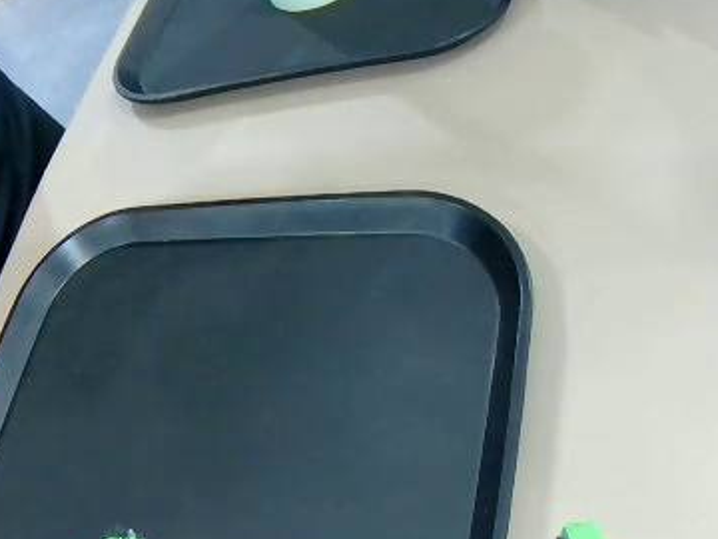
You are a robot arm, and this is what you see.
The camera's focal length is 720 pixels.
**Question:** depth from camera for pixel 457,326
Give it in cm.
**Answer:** 28.9 centimeters

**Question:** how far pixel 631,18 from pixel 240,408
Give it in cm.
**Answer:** 29.5 centimeters

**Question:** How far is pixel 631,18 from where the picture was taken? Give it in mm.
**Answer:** 372 millimeters

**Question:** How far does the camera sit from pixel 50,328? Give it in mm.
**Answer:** 360 millimeters

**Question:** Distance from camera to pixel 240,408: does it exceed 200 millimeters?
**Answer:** yes

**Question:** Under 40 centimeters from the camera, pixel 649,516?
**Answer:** yes

